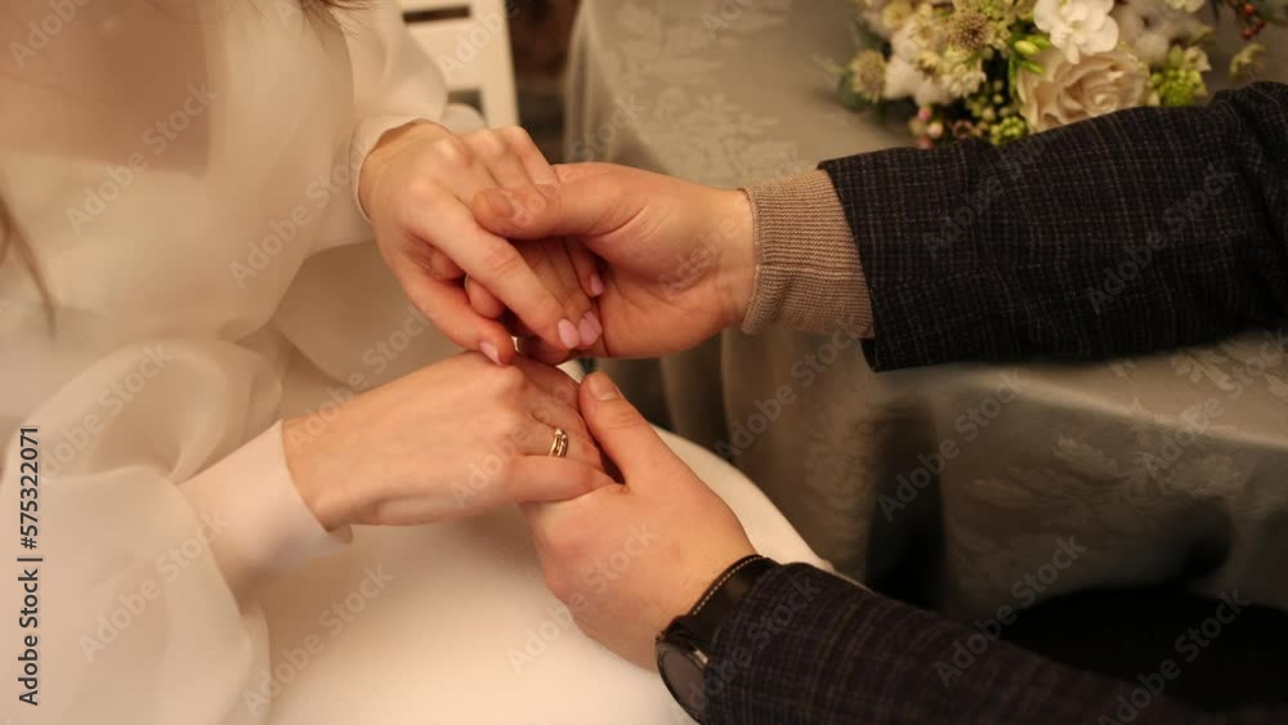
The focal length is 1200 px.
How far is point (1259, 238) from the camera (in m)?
0.513
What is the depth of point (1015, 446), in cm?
52.9
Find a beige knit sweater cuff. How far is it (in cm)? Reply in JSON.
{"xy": [805, 260], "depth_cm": 54.3}
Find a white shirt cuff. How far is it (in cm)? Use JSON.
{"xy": [258, 514], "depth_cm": 47.5}
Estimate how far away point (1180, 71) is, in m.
0.600
